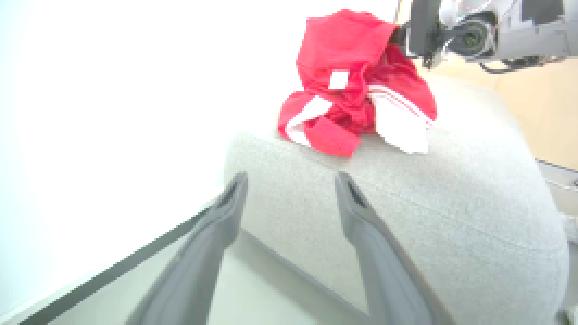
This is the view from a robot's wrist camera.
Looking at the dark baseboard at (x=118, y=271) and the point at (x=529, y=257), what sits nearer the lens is the point at (x=529, y=257).
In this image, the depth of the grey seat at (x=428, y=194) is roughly 0.276 m.
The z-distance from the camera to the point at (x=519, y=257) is 0.227 m.
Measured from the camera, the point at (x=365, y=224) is 0.082 m away.
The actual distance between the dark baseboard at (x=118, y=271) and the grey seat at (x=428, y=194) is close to 0.614 m.
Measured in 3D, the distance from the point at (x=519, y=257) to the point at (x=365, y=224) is 0.280 m.
